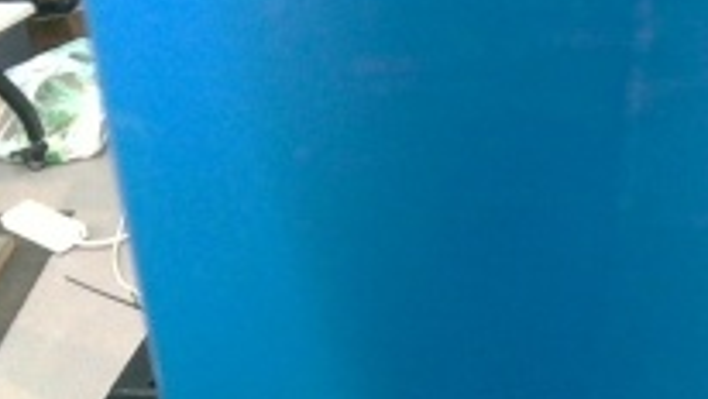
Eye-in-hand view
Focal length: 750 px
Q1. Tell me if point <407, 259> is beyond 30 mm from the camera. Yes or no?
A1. Yes

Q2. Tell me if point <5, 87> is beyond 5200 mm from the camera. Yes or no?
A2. No

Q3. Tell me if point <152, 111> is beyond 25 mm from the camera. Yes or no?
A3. Yes

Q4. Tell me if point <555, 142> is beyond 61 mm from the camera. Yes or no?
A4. No

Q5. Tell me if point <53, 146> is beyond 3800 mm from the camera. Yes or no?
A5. No

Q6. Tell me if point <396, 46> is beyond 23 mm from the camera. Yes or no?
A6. Yes

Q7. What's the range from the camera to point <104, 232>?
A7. Approx. 1899 mm

